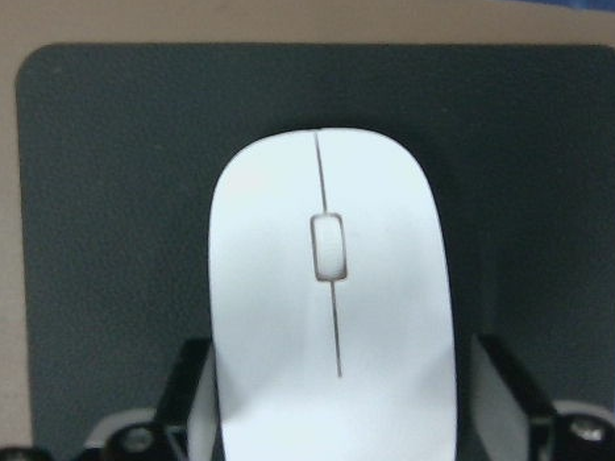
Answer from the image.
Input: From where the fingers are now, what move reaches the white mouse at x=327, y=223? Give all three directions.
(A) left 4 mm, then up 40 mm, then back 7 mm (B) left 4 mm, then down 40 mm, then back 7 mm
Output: A
